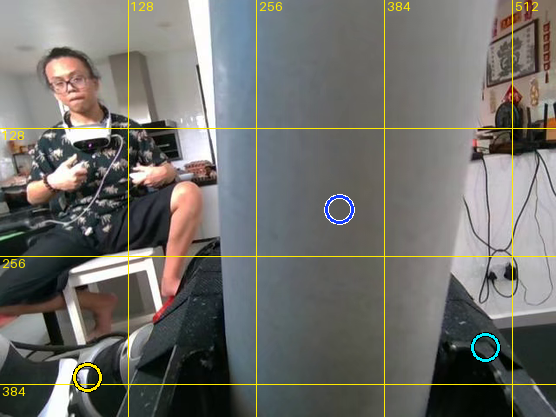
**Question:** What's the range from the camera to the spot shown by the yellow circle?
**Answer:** 27.2 centimetres.

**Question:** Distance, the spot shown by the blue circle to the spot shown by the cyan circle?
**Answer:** 3.8 centimetres.

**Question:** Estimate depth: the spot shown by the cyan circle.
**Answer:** 6.0 centimetres.

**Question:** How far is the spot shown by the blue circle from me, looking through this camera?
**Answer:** 5.0 centimetres.

